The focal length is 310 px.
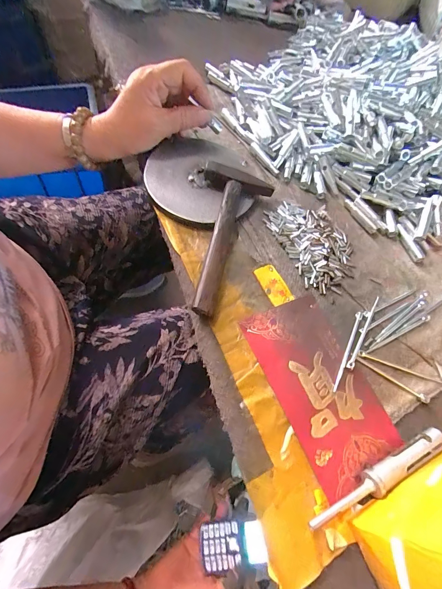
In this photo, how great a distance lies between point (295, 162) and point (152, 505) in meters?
0.64

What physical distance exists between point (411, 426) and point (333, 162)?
30.6 cm

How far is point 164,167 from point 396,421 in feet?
1.14

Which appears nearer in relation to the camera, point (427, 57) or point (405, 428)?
point (405, 428)

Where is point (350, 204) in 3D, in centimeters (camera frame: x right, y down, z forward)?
(16.2, -11.2, 38.0)

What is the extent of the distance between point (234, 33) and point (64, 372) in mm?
609

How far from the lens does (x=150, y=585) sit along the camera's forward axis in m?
0.36

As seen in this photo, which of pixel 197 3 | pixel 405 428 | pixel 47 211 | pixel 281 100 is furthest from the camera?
pixel 197 3

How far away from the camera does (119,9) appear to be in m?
0.48

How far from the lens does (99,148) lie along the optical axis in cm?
34.8

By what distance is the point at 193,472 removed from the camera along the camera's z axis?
0.66 metres

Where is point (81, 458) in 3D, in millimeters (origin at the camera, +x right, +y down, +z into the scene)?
(-162, 191, 355)

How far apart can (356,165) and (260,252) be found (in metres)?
0.18

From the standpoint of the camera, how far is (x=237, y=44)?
521mm

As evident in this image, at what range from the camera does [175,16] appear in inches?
20.14

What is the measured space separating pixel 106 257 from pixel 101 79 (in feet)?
2.10

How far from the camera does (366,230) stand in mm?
367

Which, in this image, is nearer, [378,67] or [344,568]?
[344,568]

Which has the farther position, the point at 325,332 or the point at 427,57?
the point at 427,57

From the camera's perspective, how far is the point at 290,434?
0.25m

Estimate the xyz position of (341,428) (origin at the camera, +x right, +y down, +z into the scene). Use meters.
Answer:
(0.101, 0.113, 0.256)

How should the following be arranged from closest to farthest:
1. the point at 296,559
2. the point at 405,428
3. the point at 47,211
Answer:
the point at 296,559 → the point at 405,428 → the point at 47,211

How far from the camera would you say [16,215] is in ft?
1.48
